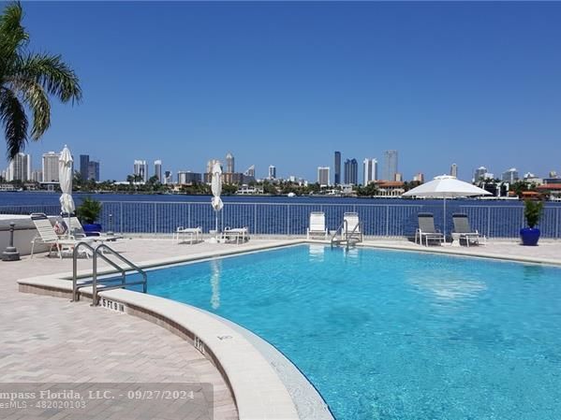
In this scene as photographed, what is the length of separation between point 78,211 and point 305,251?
7.42 meters

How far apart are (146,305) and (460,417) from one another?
3.57m

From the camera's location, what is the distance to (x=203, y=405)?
3279 mm

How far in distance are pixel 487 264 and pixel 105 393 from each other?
10.4 metres

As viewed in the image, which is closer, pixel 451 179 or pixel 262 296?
pixel 262 296

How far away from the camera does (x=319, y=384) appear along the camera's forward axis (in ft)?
14.7

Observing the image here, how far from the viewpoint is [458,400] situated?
4.15m

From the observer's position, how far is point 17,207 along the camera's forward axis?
575 inches

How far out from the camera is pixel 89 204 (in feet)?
49.7

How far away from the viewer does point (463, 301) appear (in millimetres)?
7784

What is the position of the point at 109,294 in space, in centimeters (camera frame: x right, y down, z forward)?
(-223, 110, 626)

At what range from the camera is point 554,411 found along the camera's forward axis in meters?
3.99

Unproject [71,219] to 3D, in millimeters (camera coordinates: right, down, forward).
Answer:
(-5408, 244, 12444)

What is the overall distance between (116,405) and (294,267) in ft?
25.6

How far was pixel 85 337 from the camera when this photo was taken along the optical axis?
4.82 m

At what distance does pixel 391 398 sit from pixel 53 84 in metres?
13.2

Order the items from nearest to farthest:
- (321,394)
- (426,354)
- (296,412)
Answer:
(296,412) < (321,394) < (426,354)

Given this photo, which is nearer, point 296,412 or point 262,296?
point 296,412

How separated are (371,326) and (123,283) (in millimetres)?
3528

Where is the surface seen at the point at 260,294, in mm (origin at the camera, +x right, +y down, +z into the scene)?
(-337, 1451, 8245)

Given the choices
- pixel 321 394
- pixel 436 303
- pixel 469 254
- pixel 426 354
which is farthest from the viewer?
pixel 469 254

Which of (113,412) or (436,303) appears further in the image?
(436,303)

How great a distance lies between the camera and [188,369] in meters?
3.98
